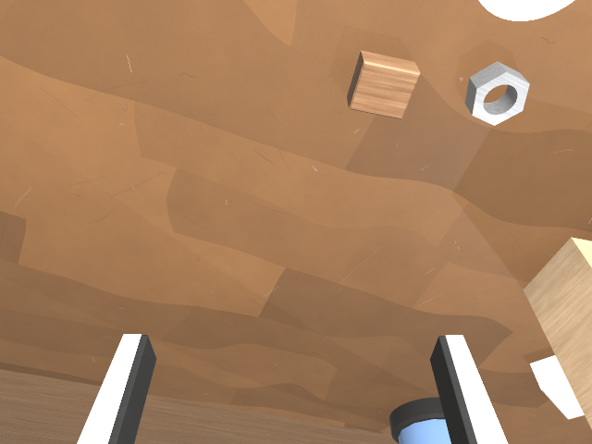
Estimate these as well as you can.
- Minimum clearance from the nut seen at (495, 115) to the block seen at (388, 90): 31 mm
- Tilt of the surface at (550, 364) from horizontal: 90 degrees
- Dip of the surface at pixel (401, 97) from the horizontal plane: 0 degrees
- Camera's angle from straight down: 42 degrees
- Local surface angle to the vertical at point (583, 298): 0 degrees
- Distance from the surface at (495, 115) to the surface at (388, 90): 60 mm
